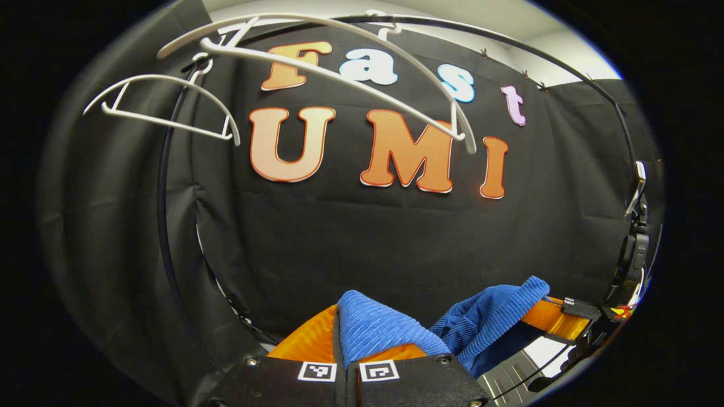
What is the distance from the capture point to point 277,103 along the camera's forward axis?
637 millimetres

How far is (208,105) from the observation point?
0.592 meters

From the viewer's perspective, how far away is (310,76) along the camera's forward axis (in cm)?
63.7

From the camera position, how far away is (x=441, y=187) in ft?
2.362

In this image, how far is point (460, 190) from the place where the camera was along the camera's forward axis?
720mm

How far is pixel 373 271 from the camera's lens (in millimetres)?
757

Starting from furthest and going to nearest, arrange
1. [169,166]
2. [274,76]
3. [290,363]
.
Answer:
[274,76]
[169,166]
[290,363]

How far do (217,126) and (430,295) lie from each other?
1.168m

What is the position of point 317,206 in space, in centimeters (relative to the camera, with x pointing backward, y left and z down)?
(-71.3, 15.2, 1.3)

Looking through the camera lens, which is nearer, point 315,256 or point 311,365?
point 311,365

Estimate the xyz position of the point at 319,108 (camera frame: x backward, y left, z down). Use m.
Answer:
(-0.650, 0.140, -0.374)

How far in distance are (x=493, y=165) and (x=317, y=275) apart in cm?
83.5

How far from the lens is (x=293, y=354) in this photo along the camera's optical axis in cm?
7.1

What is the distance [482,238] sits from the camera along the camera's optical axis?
72.9 centimetres

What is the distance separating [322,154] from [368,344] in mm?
669

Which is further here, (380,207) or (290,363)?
(380,207)

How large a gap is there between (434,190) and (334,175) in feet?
1.161

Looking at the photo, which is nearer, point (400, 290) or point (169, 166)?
point (169, 166)

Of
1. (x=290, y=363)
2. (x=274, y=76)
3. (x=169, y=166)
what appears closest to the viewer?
(x=290, y=363)

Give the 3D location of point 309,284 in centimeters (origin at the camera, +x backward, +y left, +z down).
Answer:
(-75.3, 20.1, 36.2)

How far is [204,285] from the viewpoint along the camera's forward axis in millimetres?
589

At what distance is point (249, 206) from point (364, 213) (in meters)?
0.428

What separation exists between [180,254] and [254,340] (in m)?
0.582
